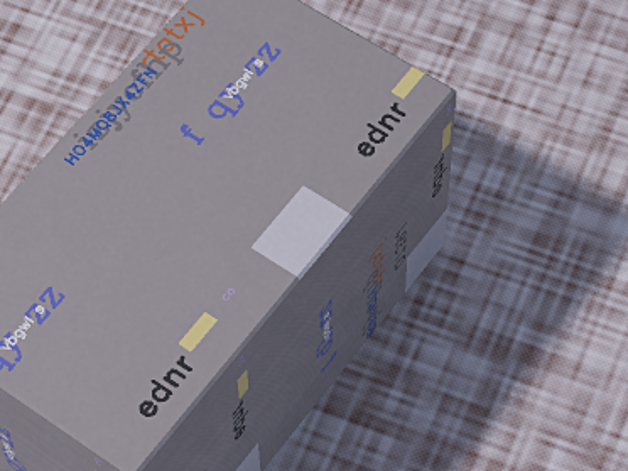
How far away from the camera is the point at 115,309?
1.523 ft

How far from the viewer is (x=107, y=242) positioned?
0.47 meters

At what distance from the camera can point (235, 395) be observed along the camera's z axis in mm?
473

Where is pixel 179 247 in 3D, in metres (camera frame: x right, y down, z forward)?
(-0.030, 0.003, 0.472)

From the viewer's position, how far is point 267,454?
51.9 centimetres

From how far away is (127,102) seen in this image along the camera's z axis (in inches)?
19.38

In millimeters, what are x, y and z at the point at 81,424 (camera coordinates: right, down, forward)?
(-50, 41, 450)

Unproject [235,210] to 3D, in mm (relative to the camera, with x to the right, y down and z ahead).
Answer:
(-18, -6, 477)

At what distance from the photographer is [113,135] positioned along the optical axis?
0.49 m

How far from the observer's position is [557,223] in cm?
55.8

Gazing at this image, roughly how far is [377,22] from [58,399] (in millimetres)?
183

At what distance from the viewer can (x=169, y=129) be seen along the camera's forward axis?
0.49 m

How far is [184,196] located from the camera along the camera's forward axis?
479mm
